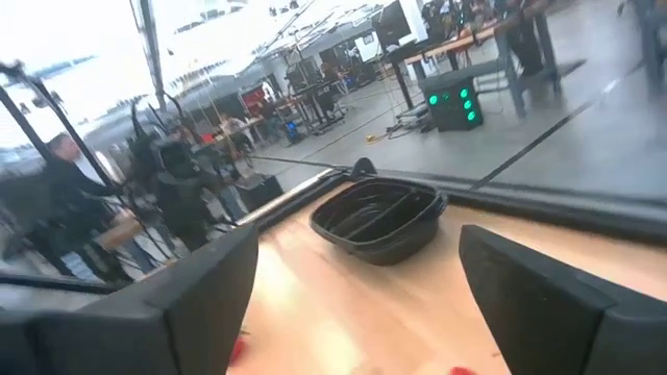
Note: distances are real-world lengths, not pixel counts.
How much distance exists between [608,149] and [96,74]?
4.643m

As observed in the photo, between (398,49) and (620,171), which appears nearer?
(620,171)

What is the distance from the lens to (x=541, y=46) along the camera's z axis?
3.170 metres

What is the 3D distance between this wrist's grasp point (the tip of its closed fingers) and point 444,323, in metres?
0.245

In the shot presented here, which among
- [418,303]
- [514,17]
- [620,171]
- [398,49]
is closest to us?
[418,303]

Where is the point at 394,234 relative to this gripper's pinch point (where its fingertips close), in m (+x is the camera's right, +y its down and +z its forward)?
(0.061, 0.037, 0.295)

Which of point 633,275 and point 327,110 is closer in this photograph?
point 633,275

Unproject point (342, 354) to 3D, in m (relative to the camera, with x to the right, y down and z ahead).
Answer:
(0.008, 0.164, 0.332)

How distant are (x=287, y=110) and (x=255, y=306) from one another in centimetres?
447.0

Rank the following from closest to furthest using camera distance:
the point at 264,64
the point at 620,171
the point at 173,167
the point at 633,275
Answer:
the point at 633,275 < the point at 173,167 < the point at 620,171 < the point at 264,64

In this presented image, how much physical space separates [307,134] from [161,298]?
192.74 inches

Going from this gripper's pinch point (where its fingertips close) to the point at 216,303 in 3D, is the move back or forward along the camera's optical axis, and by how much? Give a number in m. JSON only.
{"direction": "back", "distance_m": 0.033}

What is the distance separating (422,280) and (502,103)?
3.470 m

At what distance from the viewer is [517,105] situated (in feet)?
9.913

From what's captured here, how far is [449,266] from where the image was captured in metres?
0.383

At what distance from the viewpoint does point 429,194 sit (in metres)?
0.478

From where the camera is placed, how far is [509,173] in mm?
2227

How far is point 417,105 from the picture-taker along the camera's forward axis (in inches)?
168.93

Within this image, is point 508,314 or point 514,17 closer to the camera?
point 508,314

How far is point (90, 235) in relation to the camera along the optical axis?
2.082 meters

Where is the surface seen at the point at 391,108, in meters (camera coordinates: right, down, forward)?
(0.776, -1.081, 4.610)

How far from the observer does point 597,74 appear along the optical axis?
3.129 metres

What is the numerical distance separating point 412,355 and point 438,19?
142.96 inches

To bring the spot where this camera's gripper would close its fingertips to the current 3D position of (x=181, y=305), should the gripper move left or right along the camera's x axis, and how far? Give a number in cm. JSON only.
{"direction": "left", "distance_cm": 3.9}

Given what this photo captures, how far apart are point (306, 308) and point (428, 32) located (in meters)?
3.528

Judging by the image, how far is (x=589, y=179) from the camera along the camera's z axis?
1776mm

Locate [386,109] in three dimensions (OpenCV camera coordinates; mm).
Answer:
(726, -1098, 4746)
